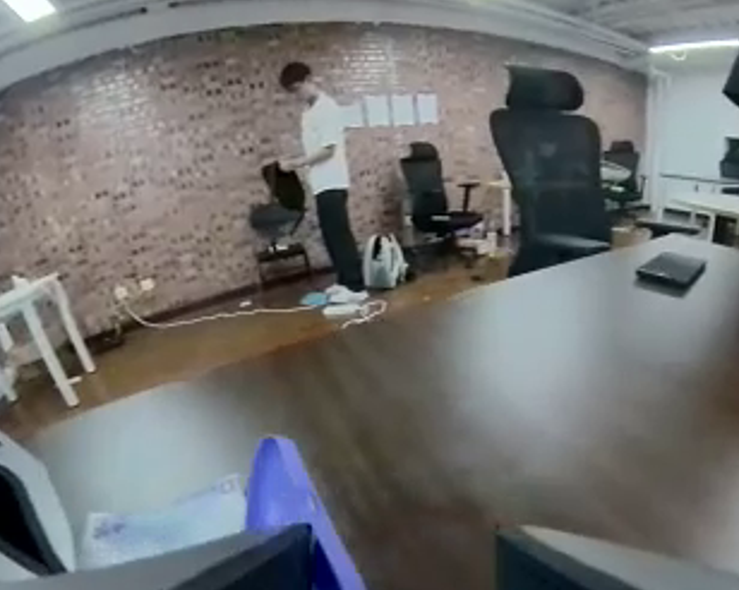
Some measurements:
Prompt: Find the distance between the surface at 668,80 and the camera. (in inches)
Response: 162 inches

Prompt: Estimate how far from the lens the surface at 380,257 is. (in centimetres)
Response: 299 centimetres

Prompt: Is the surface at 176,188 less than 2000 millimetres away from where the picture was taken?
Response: nope

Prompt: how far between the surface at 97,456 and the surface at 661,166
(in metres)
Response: 6.77 metres

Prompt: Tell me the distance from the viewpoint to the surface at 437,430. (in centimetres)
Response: 25 centimetres

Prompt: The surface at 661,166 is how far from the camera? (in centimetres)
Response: 458 centimetres

